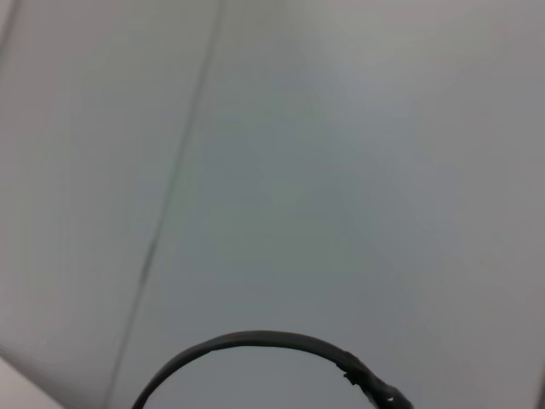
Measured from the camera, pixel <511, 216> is 37 cm away.
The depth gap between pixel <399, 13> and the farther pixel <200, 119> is 11 cm.
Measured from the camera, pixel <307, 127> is 48 cm away.
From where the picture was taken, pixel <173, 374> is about 52 cm away.
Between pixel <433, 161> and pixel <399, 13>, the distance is 14 cm.
